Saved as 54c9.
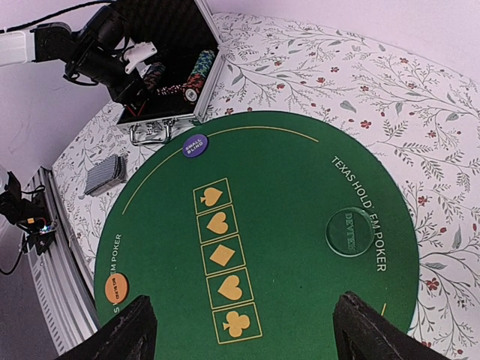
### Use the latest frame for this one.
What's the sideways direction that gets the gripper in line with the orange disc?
Left

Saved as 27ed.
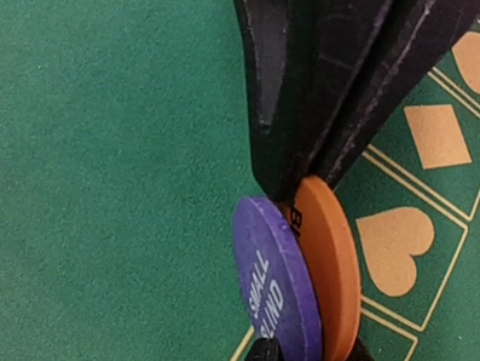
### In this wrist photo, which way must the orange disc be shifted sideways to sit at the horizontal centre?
Left

